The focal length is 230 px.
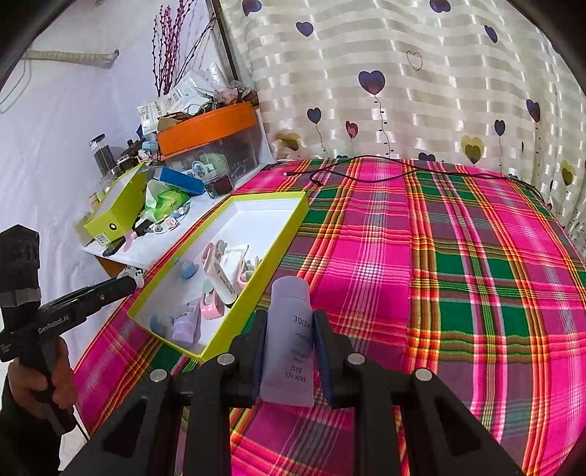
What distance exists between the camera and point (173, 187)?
0.54 meters

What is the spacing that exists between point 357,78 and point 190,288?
57.4 centimetres

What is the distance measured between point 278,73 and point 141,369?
645mm

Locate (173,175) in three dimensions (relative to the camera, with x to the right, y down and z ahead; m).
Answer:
(-0.307, -0.214, 0.503)

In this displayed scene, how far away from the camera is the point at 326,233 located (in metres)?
0.31

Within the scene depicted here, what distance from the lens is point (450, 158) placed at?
432 millimetres

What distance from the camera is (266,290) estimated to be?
253 mm

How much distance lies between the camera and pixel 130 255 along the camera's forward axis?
17.01 inches

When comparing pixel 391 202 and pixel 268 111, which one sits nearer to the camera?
pixel 391 202

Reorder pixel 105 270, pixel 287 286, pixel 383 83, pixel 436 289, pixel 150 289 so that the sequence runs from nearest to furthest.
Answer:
pixel 287 286 < pixel 436 289 < pixel 150 289 < pixel 383 83 < pixel 105 270

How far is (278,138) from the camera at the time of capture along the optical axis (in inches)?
21.97

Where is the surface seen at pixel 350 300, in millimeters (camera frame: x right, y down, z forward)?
(60, 42, 216)

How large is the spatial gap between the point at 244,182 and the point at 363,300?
48.5 cm

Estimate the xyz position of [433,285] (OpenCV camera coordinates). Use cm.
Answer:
(14.7, 2.9, 19.8)

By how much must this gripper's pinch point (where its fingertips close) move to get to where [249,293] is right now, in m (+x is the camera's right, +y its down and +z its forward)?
(-0.042, -0.001, 0.091)

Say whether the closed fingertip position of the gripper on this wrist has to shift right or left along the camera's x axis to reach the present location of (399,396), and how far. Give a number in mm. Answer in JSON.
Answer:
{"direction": "right", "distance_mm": 38}

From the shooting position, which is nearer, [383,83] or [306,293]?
[306,293]

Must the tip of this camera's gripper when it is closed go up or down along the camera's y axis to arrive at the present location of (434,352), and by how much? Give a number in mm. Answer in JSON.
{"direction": "down", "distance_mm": 44}

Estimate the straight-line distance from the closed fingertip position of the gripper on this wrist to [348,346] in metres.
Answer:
0.05

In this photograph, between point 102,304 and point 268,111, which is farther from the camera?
point 268,111

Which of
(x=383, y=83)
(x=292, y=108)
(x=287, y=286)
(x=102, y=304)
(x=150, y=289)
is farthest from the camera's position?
(x=292, y=108)

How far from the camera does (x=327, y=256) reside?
0.893ft

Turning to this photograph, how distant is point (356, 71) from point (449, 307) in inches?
21.25

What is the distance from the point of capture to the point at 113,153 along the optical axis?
0.73 metres

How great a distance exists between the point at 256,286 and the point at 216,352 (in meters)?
0.08

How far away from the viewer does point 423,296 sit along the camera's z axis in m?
0.20

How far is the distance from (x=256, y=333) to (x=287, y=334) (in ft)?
0.05
